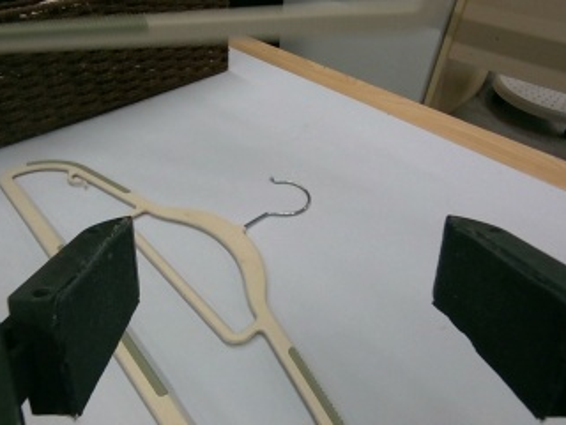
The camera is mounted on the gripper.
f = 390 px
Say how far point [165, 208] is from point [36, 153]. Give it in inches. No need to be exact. About 7 inches.
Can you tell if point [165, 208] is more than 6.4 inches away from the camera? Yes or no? Yes.
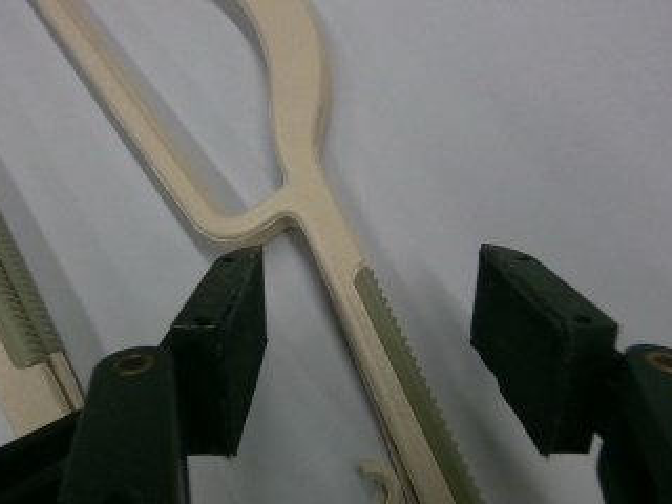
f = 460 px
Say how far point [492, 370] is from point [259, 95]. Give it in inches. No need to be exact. About 4 inches.
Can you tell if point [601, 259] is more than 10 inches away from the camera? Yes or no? No.
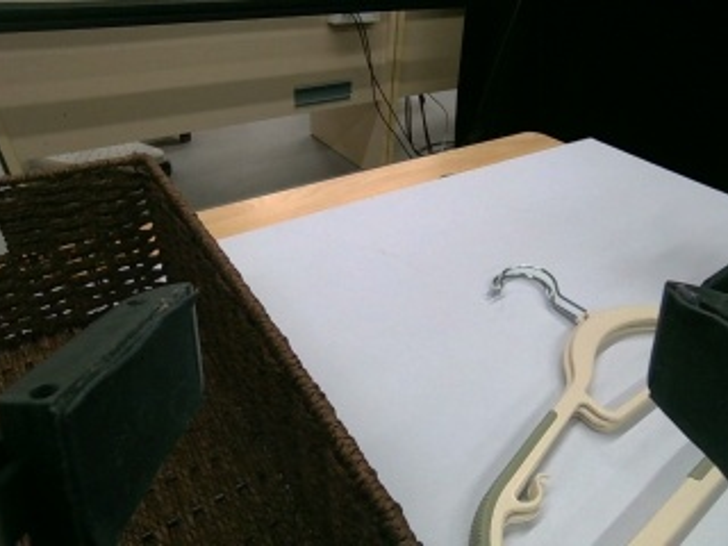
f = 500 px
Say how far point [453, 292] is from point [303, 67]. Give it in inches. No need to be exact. About 52 inches.
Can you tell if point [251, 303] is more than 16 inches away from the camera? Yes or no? No.
